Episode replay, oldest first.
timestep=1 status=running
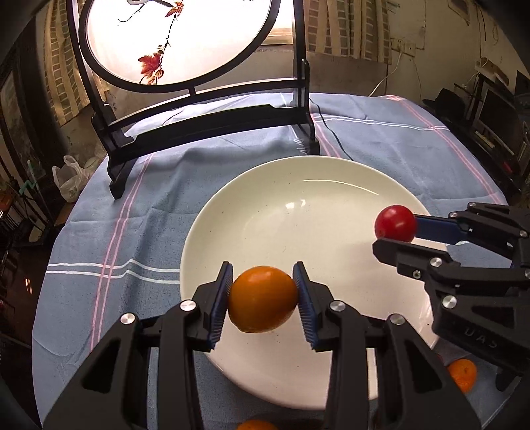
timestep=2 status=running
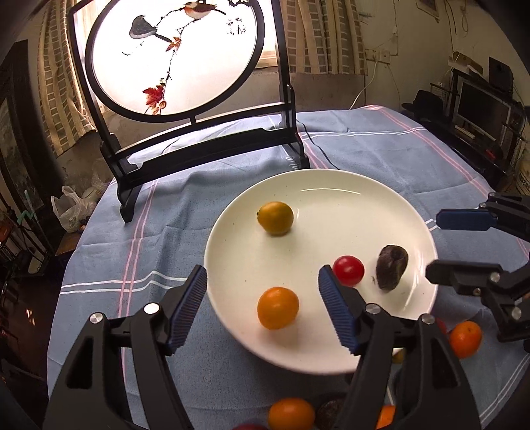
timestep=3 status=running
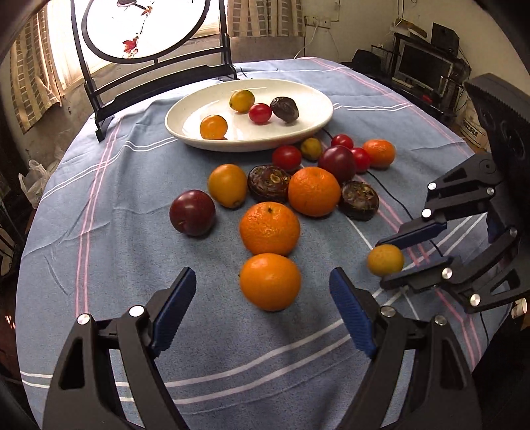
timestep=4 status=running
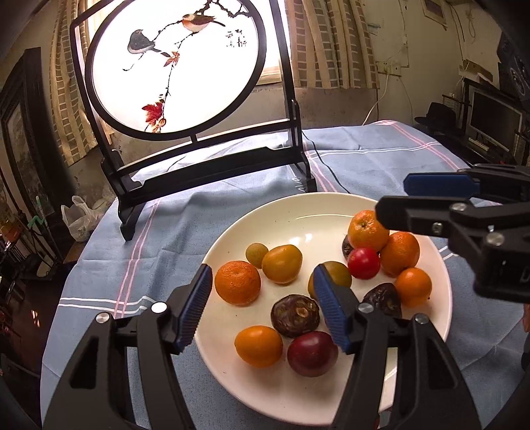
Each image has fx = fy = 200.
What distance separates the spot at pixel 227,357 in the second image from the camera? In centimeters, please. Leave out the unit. 15.5
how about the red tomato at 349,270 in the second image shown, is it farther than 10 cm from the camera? yes
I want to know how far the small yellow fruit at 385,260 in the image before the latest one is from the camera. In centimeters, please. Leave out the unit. 11.7
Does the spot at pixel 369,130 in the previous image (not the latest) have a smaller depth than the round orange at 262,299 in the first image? no
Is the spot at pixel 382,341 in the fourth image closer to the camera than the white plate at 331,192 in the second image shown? yes
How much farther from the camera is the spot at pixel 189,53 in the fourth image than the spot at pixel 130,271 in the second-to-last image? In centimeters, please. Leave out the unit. 7.4
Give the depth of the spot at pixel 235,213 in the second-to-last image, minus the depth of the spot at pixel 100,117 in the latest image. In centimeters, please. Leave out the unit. -5.9
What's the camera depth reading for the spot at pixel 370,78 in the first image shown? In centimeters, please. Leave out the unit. 75.7
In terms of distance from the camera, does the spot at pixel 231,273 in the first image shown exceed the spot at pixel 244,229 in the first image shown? no
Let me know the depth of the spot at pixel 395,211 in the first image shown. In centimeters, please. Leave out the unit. 11.2
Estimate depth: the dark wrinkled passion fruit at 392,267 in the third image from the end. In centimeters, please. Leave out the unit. 14.9
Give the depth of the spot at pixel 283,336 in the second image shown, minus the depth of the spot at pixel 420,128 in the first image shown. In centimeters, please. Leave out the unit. -19.5
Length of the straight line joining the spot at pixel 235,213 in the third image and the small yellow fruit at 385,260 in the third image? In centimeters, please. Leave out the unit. 13.0
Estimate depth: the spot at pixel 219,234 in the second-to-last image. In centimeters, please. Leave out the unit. 17.0
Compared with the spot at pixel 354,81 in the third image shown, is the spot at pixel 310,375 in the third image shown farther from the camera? no
